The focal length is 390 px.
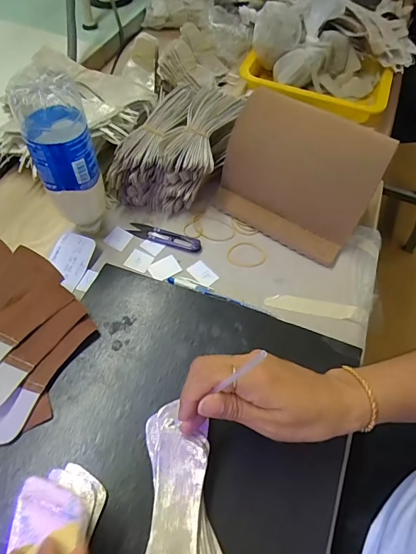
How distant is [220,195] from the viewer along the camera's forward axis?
0.55 m

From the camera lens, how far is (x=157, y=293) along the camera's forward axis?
0.45m

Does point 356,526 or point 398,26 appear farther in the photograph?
point 398,26

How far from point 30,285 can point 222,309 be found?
22.3 cm

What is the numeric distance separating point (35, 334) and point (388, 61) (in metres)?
0.73

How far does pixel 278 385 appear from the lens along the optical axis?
290 mm

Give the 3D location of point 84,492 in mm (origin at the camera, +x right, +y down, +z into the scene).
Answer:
(-105, 182, 338)

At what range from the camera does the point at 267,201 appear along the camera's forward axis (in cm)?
52.6

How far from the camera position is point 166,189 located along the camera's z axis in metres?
0.51

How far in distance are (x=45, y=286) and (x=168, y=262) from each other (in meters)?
0.15

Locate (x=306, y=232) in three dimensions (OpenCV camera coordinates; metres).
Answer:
(0.129, -0.059, 0.517)

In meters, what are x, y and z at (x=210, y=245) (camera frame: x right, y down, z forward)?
(0.004, -0.041, 0.513)

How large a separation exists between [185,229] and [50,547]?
36.5 centimetres

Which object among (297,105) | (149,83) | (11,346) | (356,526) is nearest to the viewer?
(356,526)

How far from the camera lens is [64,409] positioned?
1.235 ft

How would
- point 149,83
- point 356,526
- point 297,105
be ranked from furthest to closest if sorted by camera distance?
point 149,83, point 297,105, point 356,526

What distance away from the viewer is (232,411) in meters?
0.29

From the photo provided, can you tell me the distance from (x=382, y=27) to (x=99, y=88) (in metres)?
0.54

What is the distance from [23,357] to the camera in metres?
0.40

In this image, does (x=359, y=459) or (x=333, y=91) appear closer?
(x=359, y=459)

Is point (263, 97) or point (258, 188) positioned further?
point (258, 188)

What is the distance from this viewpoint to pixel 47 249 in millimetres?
504

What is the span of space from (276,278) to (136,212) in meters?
0.21
